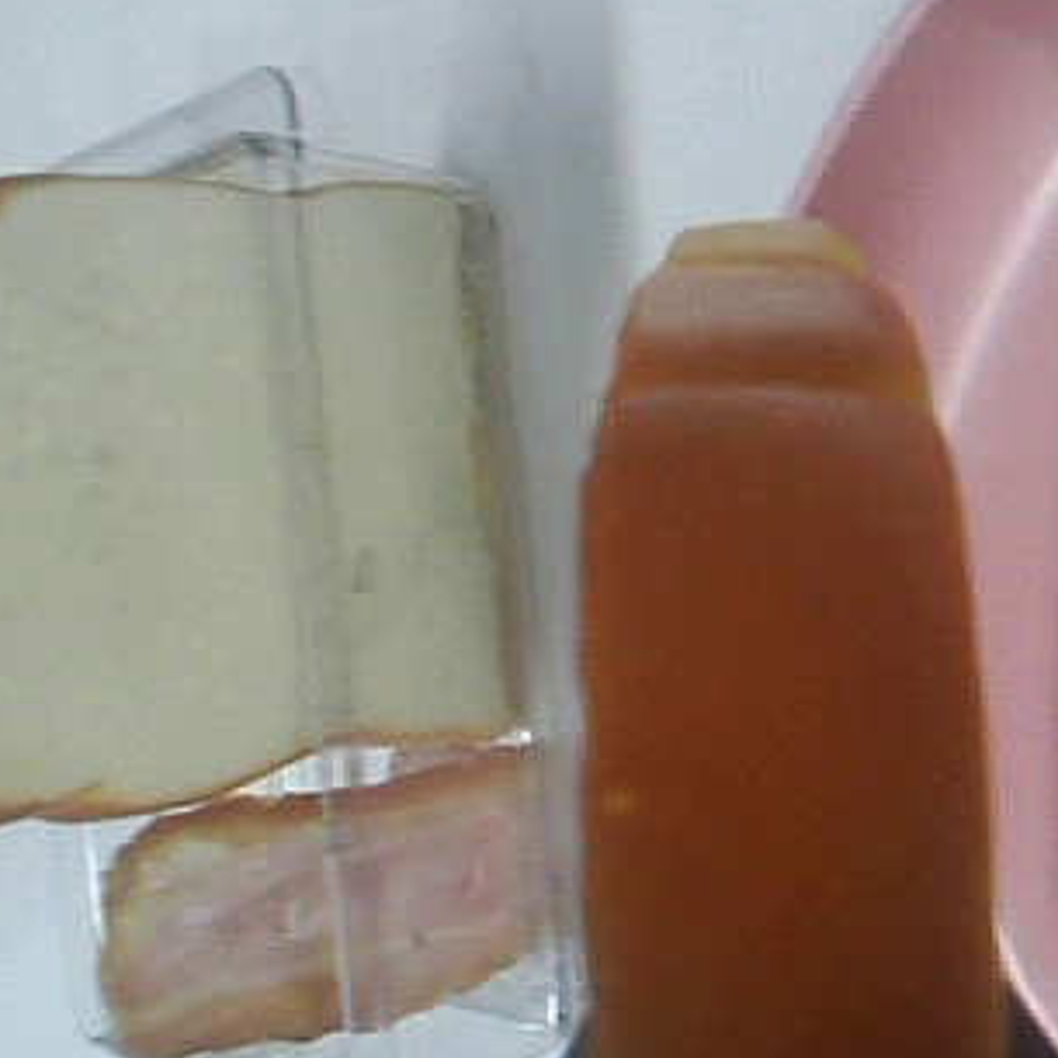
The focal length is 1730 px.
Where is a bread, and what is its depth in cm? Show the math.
Pixel: (109, 522)
Edges: (75, 177), (136, 808)
Size in the image = sqrt((136 - 75)**2 + (808 - 177)**2) = 634 px
Physical size ~ 9.9 cm
Depth = focal length * physical size / size in the image = 1730 * 9.9 / 634 = 27.0 cm
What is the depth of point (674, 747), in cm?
7.9
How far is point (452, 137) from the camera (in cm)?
33.8
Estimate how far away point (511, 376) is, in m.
0.334
